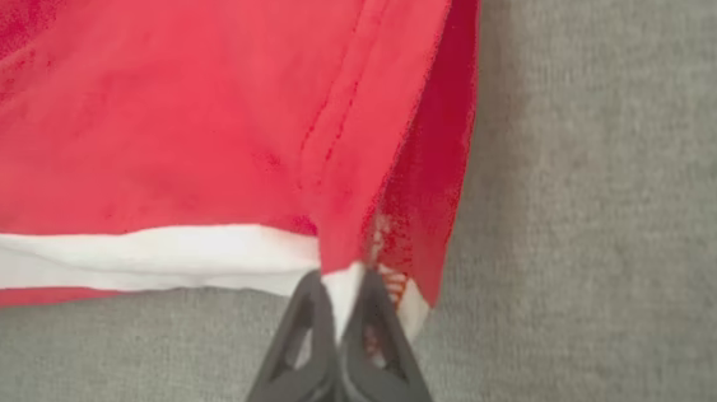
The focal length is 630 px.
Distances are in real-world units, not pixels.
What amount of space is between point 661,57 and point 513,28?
0.04 m

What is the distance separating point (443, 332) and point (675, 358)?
0.163ft

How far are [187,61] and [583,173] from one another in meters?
0.14

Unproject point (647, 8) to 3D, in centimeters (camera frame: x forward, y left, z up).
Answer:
(14.6, -6.6, 4.3)

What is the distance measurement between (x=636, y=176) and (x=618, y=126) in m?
0.01

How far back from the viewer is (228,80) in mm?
203

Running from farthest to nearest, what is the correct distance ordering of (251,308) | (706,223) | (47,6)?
1. (47,6)
2. (251,308)
3. (706,223)

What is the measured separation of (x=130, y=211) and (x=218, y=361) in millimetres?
59

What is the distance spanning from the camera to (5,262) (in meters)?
0.26

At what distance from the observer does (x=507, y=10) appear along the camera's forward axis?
170 millimetres

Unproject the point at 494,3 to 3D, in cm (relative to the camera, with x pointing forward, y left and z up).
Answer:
(17.3, -3.7, 5.3)

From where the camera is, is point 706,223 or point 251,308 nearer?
point 706,223

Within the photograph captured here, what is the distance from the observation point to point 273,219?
0.17m

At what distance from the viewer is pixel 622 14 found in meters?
0.15

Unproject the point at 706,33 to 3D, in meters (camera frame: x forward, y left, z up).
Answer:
(0.135, -0.074, 0.035)

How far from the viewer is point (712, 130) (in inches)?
4.98

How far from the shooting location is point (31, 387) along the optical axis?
0.25 m

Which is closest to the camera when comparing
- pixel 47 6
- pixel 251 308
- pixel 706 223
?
pixel 706 223

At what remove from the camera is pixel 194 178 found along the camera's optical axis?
0.649 feet

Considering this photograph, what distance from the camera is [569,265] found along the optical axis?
132 mm

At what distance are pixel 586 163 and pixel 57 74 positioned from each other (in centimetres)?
21.6
